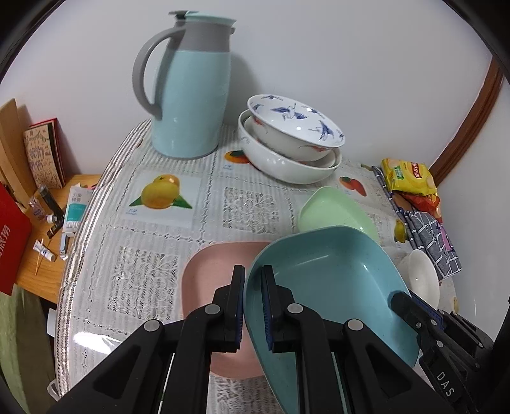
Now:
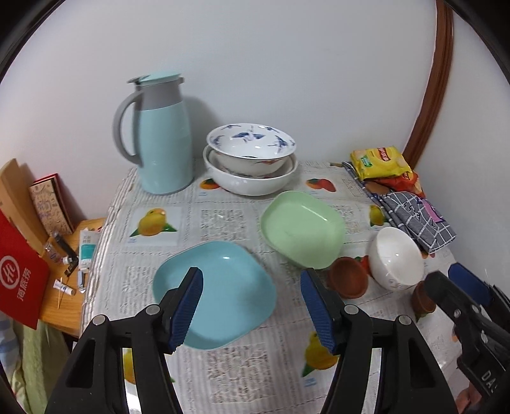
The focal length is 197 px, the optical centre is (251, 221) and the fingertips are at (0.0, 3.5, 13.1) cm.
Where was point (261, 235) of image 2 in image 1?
[296, 233]
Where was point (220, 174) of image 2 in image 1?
[257, 148]
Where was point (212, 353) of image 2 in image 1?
[225, 375]
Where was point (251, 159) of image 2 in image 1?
[299, 140]
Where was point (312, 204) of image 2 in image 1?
[349, 207]
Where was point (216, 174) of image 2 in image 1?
[252, 147]
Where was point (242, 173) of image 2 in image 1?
[282, 153]
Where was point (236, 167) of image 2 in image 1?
[276, 144]
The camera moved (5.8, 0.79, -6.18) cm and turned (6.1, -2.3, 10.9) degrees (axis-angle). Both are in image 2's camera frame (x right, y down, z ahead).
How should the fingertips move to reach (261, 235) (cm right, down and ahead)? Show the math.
In image 1: (296, 233)
Lens distortion: small
With the camera's turn undone = (296, 233) rotated by (-6.1, 2.3, -10.9) degrees = (308, 245)
Disparity in x = 308 - 261 = 47 px
Pixels from centre = 308 - 251 = 57 px
Depth = (focal length * move right - pixels from centre * move ahead) / disparity = (197 * 5.8 - 57 * (-6.18)) / 47 = (1142.6 - (-352.26)) / 47 = 1494.86 / 47 = 31.8 cm
Right of the camera = (x - centre x) * depth / focal length = (261 - 251) * 31.8 / 197 = 1.6 cm
Down from the camera = (y - centre y) * depth / focal length = (235 - 221) * 31.8 / 197 = 2.3 cm
Offset = (right, down, depth) - fingertips = (1.6, 2.3, 31.8) - (0.0, 3.5, 13.1) = (1.6, -1.2, 18.7) cm
Would closing now pinch that exact spot? no
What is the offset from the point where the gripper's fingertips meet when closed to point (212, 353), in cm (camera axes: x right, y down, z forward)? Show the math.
In image 1: (225, 375)
Lens distortion: too large to triangulate
Estimated depth ≈ 19.8 cm
Right of the camera ≈ -4.8 cm
Down from the camera ≈ 16.2 cm
Offset = (right, down, depth) - fingertips = (-4.8, 16.2, 19.8) - (0.0, 3.5, 13.1) = (-4.8, 12.7, 6.7) cm
Would closing now pinch that exact spot? no
